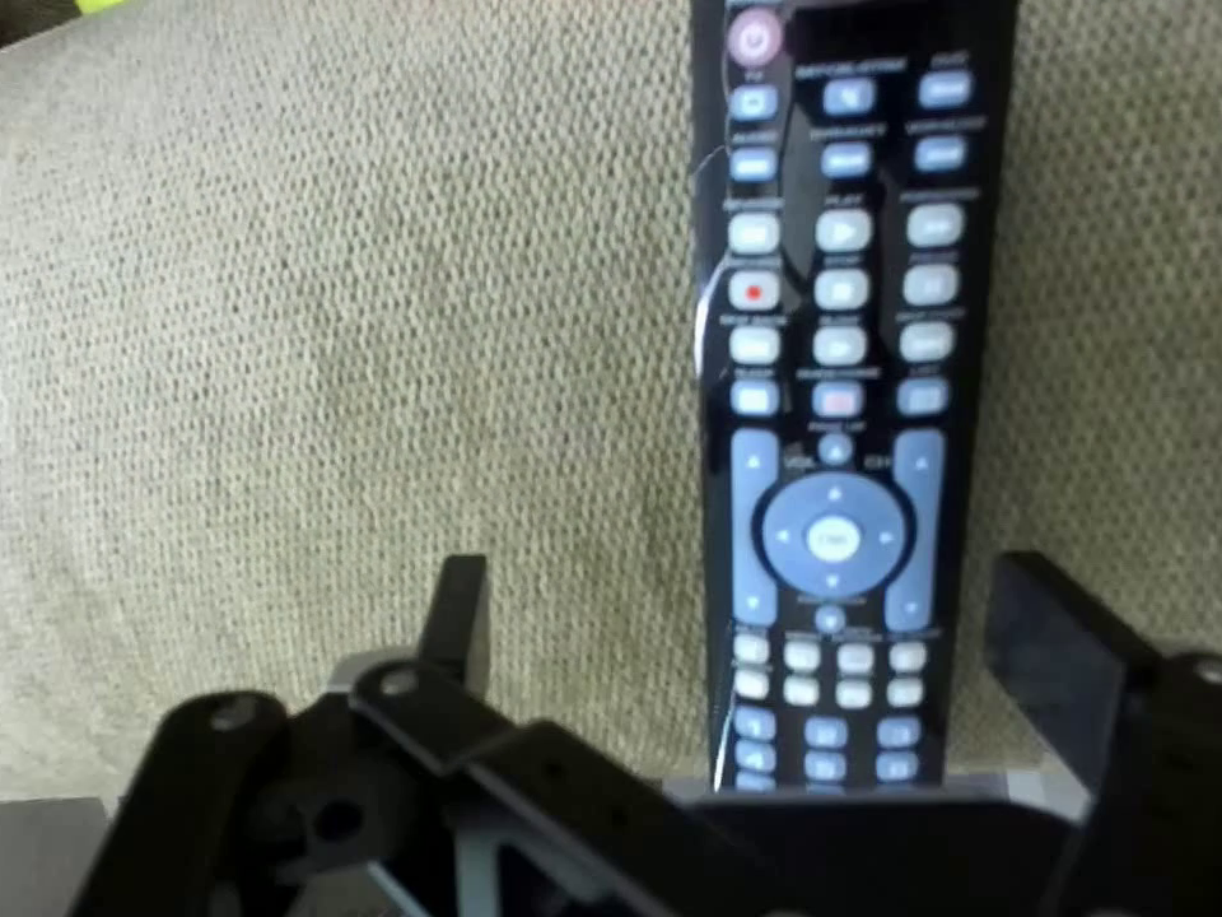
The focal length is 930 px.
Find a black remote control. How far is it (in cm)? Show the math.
Location: (847, 91)
Opposite edges: (702, 395), (976, 395)
Apparent size = 976 − 702 = 274 px
Real size ≈ 4.7 cm
Distance from the camera = focal length × real size / apparent size = 930 × 4.7 / 274 = 16.0 cm
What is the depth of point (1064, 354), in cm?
17.9
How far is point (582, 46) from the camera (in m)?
0.204
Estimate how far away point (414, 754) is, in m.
0.102
